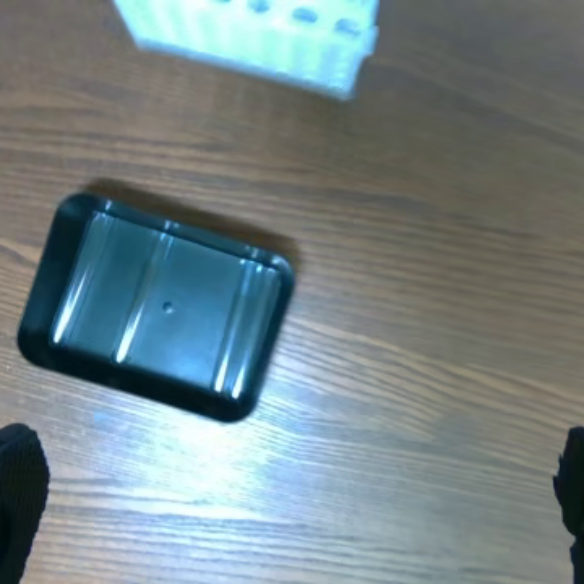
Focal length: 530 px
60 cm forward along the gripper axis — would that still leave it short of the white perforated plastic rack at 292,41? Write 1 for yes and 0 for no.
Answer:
0
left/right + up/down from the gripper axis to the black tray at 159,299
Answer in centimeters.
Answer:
left 11.8 / down 13.0
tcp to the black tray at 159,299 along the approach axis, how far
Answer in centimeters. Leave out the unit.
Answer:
30.0
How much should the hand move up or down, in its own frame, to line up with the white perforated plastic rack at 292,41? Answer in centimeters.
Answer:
up 5.5
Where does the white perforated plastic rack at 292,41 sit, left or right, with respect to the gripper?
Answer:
left
